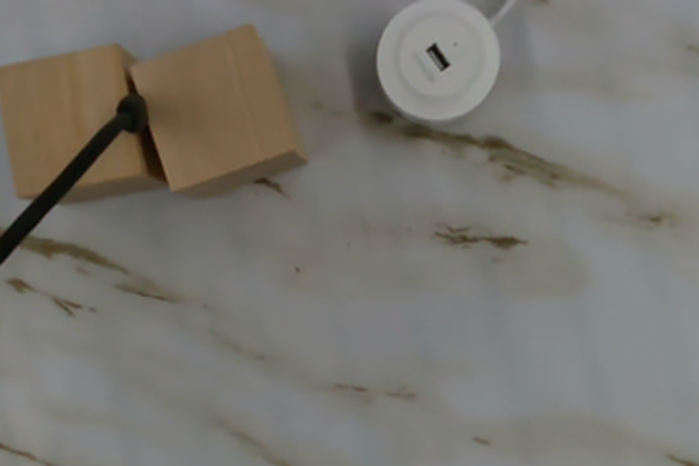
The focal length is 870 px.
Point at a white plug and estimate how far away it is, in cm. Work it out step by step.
Pixel: (438, 58)
Edge pixels: (383, 87), (493, 32)
Apparent size = sqrt((493 - 383)^2 + (87 - 32)^2) = 123 px
Physical size ≈ 5.9 cm
Depth = focal length * physical size / apparent size = 870 * 5.9 / 123 = 41.7 cm
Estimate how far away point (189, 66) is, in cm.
39.4
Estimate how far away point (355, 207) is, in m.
0.45
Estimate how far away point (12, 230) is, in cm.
30.3
